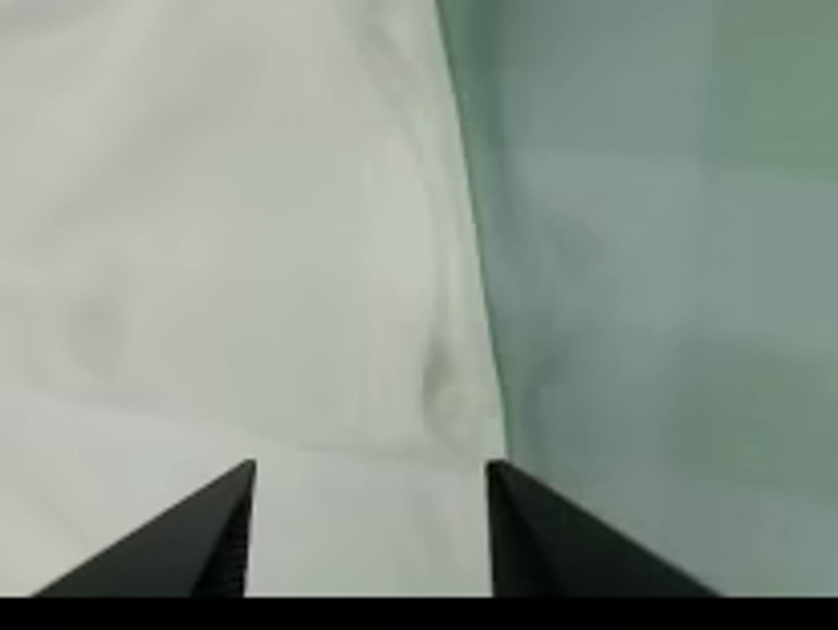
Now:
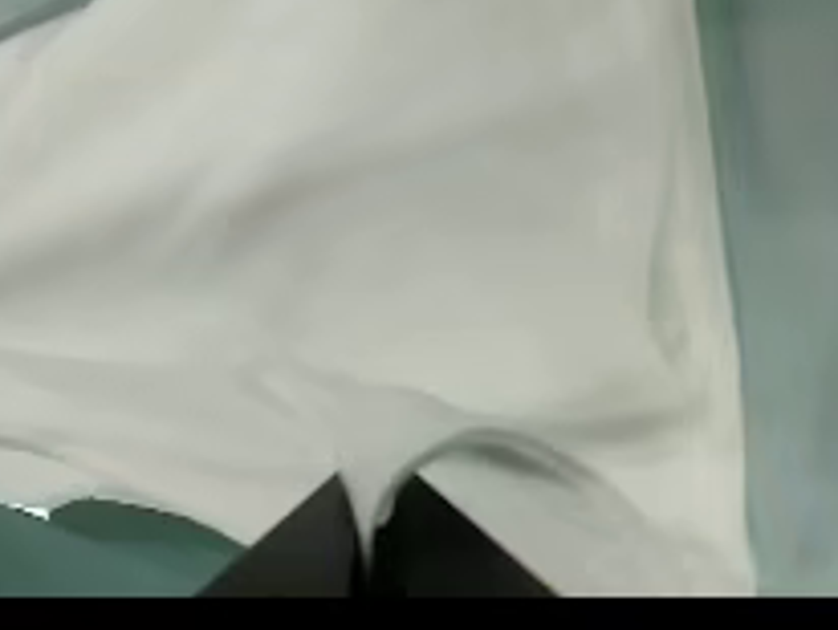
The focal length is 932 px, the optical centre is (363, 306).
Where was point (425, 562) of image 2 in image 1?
on the gripper
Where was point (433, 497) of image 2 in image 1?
on the gripper
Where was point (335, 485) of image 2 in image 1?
on the gripper
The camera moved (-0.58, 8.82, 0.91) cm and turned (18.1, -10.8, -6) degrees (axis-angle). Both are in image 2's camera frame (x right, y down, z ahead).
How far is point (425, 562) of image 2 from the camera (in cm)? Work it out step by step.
Match in image 1: it moves with the camera, so can't triangulate
Depth by eye ~ 14.5 cm
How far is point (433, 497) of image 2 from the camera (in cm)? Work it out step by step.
Match in image 1: it moves with the camera, so can't triangulate
Depth by eye ~ 17.4 cm
